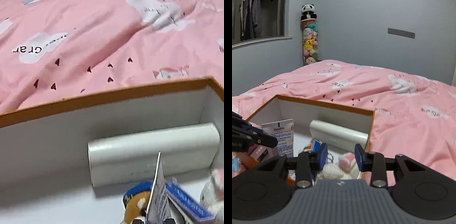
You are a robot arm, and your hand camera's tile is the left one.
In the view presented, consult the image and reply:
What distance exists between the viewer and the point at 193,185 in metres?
0.337

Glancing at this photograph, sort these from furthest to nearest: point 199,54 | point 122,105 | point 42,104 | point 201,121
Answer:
point 199,54 → point 201,121 → point 122,105 → point 42,104

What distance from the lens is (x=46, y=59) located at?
1.639 ft

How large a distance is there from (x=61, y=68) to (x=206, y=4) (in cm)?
76.2

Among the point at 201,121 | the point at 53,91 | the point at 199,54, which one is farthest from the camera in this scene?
the point at 199,54

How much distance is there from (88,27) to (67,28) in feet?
0.175

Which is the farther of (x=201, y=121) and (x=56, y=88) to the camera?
(x=56, y=88)

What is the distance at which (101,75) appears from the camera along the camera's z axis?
0.501 meters

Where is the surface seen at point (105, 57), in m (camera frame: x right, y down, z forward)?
(-0.015, -0.113, 0.580)

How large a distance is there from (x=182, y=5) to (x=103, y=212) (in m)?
0.780

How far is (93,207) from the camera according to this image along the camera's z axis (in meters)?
0.313

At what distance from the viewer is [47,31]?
0.650 m

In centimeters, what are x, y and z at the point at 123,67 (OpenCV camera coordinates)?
(2.1, -8.6, 54.3)

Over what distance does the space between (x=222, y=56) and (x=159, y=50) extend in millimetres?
153

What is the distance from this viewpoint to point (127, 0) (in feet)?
2.447

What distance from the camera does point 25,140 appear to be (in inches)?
11.59

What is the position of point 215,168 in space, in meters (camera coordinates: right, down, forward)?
(0.135, 0.072, 0.345)

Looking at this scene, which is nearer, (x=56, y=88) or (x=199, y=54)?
(x=56, y=88)

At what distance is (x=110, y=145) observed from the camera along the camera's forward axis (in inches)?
12.32

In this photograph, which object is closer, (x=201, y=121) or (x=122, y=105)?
(x=122, y=105)

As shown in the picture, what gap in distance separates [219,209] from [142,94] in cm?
14.7

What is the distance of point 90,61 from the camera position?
1.805 feet

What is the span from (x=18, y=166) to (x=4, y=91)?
178mm
